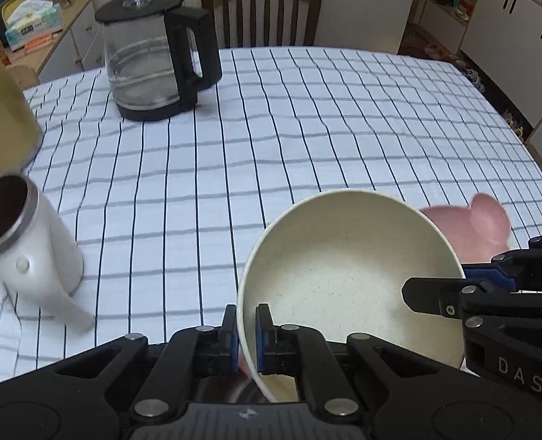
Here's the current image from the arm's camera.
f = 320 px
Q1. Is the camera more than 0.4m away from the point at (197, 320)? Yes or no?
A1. No

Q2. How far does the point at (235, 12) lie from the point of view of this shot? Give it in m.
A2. 1.021m

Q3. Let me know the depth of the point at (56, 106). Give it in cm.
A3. 46.9cm

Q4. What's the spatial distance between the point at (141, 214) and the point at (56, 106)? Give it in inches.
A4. 13.0in

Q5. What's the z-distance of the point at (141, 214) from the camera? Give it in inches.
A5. 14.2in

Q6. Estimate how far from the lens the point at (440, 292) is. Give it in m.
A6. 0.133m

